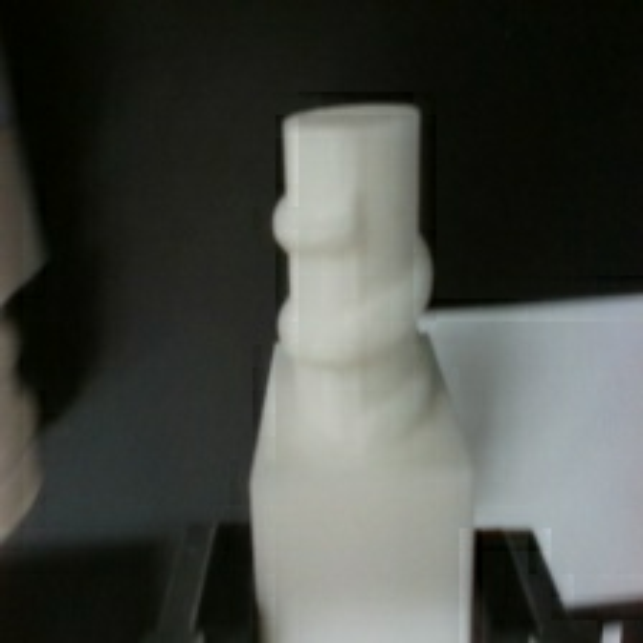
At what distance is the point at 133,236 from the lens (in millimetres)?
109

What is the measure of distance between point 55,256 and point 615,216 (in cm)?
14.0

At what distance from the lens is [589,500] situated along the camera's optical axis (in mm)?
130

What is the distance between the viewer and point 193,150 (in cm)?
10.7

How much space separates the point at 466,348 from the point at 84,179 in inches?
3.83

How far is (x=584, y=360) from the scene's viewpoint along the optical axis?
0.124 metres

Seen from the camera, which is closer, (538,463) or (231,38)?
(231,38)

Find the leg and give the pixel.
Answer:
(351,374)

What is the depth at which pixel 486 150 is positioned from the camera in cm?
11.3

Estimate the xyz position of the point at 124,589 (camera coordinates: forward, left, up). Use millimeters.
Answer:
(122, 54, -41)

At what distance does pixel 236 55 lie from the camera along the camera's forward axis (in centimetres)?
10.5

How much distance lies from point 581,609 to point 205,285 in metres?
0.121

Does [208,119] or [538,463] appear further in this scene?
[538,463]

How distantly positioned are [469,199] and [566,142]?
26 mm

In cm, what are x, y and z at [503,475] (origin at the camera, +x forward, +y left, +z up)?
(12.7, -5.0, -2.5)

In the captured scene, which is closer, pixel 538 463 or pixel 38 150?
pixel 38 150

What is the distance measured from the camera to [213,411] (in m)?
0.117

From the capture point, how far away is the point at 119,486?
0.387 ft
